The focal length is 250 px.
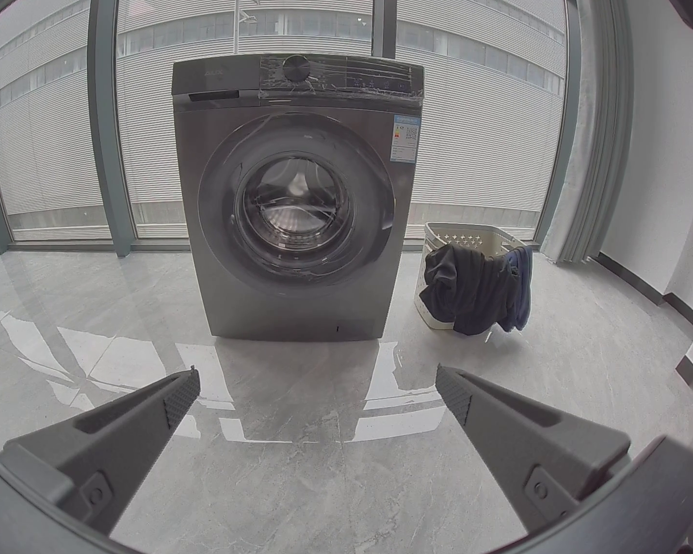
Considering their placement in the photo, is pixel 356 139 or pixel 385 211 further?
pixel 385 211

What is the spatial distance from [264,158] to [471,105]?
4.472 feet

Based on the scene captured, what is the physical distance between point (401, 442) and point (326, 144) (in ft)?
2.444

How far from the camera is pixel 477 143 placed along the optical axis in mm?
1338

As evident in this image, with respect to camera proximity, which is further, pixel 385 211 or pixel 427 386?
pixel 427 386

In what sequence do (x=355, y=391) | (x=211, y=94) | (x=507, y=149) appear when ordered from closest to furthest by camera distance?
(x=211, y=94) → (x=355, y=391) → (x=507, y=149)

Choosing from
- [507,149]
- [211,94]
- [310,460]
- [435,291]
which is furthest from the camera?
[507,149]

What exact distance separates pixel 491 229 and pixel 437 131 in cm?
67.1

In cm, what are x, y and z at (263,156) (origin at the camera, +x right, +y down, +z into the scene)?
(-18.4, -27.1, 51.2)

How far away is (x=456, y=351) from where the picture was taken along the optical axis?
87.6cm

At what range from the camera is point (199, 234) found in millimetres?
587

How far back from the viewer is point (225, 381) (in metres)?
0.672

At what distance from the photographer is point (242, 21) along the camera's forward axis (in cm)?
75.9

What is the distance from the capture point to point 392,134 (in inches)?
20.63

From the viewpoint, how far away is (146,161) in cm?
103.0

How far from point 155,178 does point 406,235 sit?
154.1cm

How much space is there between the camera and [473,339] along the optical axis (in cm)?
92.8

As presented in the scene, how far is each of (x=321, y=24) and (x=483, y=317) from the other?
1446 millimetres

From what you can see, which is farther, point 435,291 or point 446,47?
point 446,47

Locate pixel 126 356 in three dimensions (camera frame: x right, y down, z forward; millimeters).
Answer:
(-723, 293, 651)

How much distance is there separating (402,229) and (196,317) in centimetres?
80.3

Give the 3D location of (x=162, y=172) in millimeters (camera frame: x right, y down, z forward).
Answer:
(-1000, -558, 1087)

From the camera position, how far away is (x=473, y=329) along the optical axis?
2.872ft
